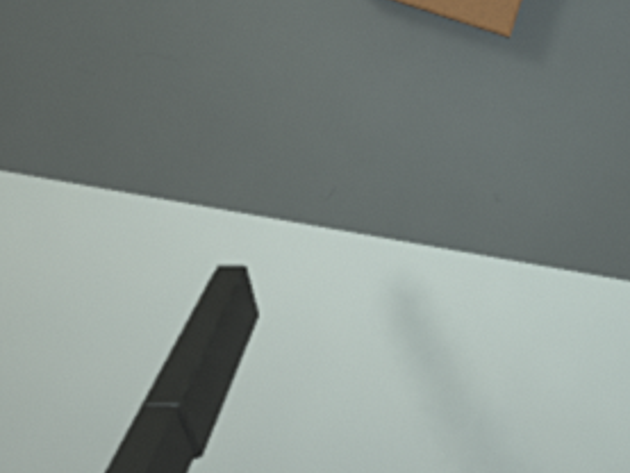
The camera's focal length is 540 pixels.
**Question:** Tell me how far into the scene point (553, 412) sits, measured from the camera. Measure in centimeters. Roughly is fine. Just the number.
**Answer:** 21

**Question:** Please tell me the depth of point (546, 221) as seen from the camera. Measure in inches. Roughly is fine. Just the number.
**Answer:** 7

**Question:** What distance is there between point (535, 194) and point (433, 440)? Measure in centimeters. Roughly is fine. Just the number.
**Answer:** 11

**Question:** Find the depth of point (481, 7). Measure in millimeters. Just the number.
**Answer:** 147

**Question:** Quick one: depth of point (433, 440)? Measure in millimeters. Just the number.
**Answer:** 235

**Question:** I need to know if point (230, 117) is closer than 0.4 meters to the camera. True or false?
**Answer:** true

